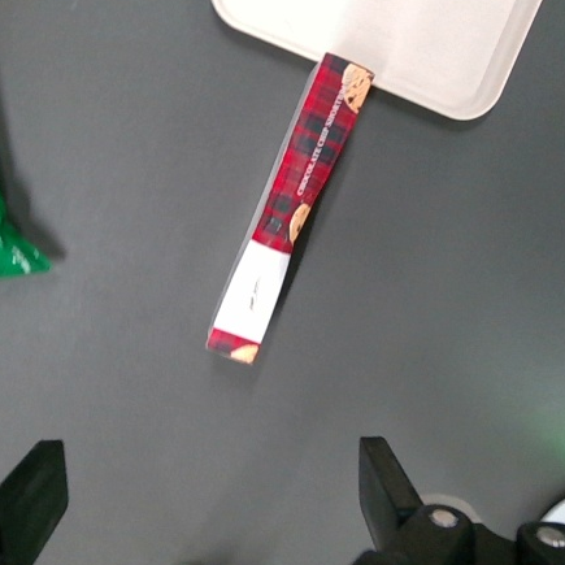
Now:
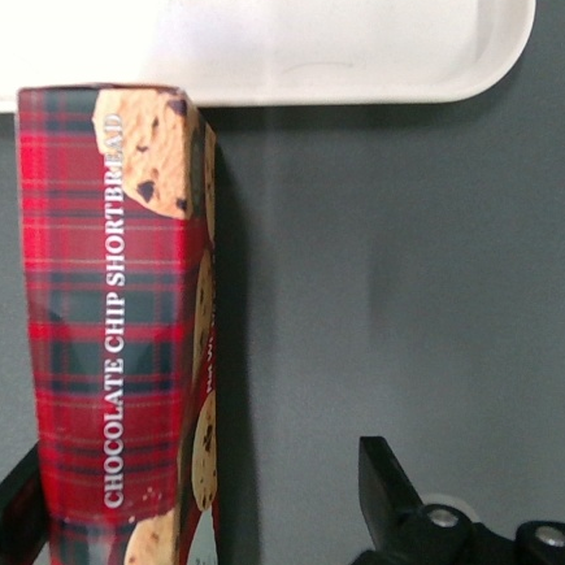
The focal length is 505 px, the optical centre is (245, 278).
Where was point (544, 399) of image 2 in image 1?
[440, 267]
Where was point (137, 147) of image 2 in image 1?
[353, 85]
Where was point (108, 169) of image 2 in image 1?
[342, 88]
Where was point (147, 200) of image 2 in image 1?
[349, 103]
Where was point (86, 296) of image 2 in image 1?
[318, 125]
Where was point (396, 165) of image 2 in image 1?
[421, 136]
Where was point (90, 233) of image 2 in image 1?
[327, 106]
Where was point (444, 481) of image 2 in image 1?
[384, 286]
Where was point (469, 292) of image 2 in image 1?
[428, 205]
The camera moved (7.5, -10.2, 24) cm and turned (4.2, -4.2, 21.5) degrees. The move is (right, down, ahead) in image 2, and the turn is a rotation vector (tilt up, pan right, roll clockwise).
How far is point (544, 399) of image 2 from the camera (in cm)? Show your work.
In image 1: (440, 267)
Lens distortion: small
Corrected for the turn = (440, 267) rotated by (-4.2, 4.2, -21.5) degrees = (471, 224)
Shift in y = 224 - 399 = -175 px
Pixels from centre = 224 - 278 = -54 px
Depth = (focal length * move down - pixels from centre * move ahead) / shift = (505 * (-10.2) - (-54) * 24) / (-175) = (-5151 - (-1296)) / (-175) = -3855 / (-175) = 22.0 cm
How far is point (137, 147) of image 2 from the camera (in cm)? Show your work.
In image 1: (353, 85)
Lens distortion: small
Corrected for the turn = (353, 85) rotated by (-4.2, 4.2, -21.5) degrees = (317, 91)
Shift in x = 317 - 137 = 180 px
Pixels from centre = 317 - 245 = 72 px
Depth = (focal length * move right - pixels from centre * move ahead) / shift = (505 * 7.5 - 72 * 24) / 180 = (3787.5 - 1728) / 180 = 2059.5 / 180 = 11.4 cm
